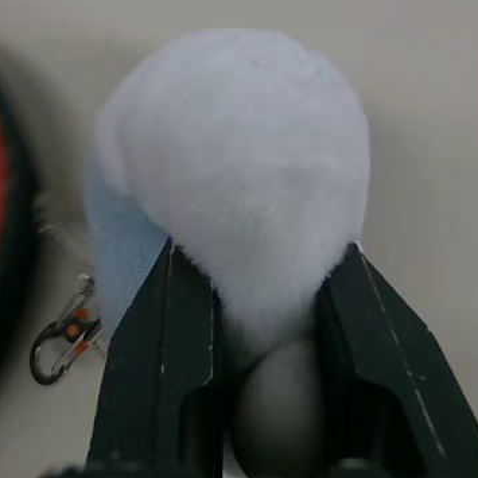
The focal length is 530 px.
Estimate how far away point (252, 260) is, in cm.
6.8
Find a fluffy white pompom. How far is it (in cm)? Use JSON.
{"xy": [239, 181], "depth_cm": 6.8}
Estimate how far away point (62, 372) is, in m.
0.16
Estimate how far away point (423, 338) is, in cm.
6.5
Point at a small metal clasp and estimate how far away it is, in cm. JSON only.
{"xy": [59, 344], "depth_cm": 15.8}
